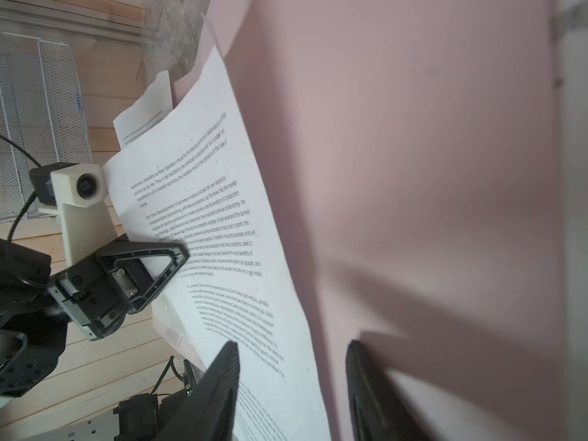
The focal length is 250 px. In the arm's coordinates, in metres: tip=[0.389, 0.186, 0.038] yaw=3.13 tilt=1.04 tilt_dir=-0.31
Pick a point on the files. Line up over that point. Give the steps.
Files: at (214, 223)
Spot straight below the gripper: (335, 332)
Error right in the picture ~ -0.101 m
Error up in the picture ~ 0.024 m
Picture right, in the arm's axes = (cos(yaw), sin(yaw)) = (cos(3.13), sin(3.13)) = (-1.000, 0.012)
Picture up, in the arm's axes = (-sin(yaw), cos(yaw)) = (-0.012, -1.000)
Move = error right * picture right + error up * picture up = -0.101 * (-1.000, 0.012) + 0.024 * (-0.012, -1.000) = (0.101, -0.025) m
Target = tip + move = (0.389, 0.186) + (0.101, -0.025) = (0.490, 0.161) m
Length of the move = sqrt(0.101**2 + (-0.025)**2) = 0.104 m
Lined up to begin with (within 0.02 m)? 0.104 >= 0.02, so no
